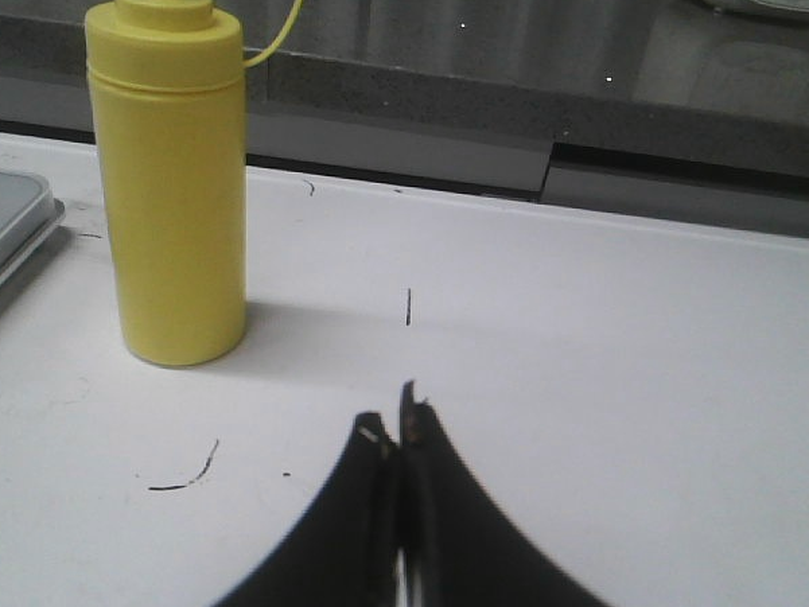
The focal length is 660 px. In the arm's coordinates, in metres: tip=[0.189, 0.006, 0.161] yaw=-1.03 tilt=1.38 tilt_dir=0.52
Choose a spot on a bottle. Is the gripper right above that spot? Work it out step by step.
Bottle: pixel (175, 189)
Going straight down, the gripper lands: below the picture
Offset right in the picture ~ -0.088 m
Offset up in the picture ~ 0.175 m
Picture right, in the arm's axes = (cos(yaw), sin(yaw)) = (cos(-1.03), sin(-1.03)) = (0.515, -0.857)
Picture up, in the arm's axes = (-sin(yaw), cos(yaw)) = (0.857, 0.515)
Move = offset right * picture right + offset up * picture up = -0.088 * (0.515, -0.857) + 0.175 * (0.857, 0.515) = (0.105, 0.166) m
Goal = tip + move = (0.189, 0.006) + (0.105, 0.166) = (0.294, 0.172) m
Length of the move = sqrt(0.105**2 + 0.166**2) = 0.196 m
Lined up (within 0.02 m)? 0.196 >= 0.02, so no
